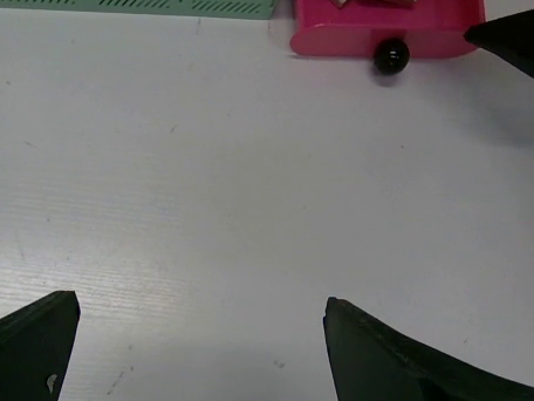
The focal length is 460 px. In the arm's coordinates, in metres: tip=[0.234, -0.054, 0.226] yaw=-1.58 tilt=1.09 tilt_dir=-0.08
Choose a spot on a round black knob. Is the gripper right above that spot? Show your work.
Round black knob: pixel (392, 53)
Spot straight below the gripper: (169, 330)
Offset right in the picture ≈ 0.183 m
Offset up in the picture ≈ 0.236 m
Picture right, in the arm's axes = (cos(yaw), sin(yaw)) = (cos(-1.58), sin(-1.58)) = (-0.009, -1.000)
Picture up, in the arm's axes = (-sin(yaw), cos(yaw)) = (1.000, -0.009)
Move = offset right × picture right + offset up × picture up = 0.183 × (-0.009, -1.000) + 0.236 × (1.000, -0.009) = (0.234, -0.185) m
Target = tip + move = (0.234, -0.054) + (0.234, -0.185) = (0.468, -0.239) m
Length of the move = √(0.234² + (-0.185)²) = 0.298 m
Lined up (within 0.02 m)? 0.298 ≥ 0.02, so no
